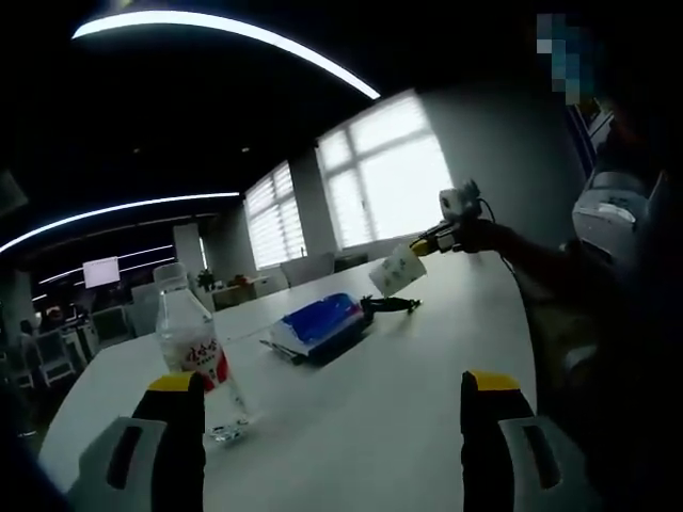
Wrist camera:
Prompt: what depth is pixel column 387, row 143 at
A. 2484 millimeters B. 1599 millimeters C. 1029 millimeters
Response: A

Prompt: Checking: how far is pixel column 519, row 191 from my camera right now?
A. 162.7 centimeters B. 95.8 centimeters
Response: A

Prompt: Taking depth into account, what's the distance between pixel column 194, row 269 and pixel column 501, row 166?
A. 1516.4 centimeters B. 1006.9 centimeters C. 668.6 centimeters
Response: C

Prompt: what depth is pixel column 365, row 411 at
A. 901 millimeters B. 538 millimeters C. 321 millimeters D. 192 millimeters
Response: D

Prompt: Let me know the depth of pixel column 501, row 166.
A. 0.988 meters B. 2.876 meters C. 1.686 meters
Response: C

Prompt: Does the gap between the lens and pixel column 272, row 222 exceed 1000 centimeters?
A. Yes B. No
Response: B

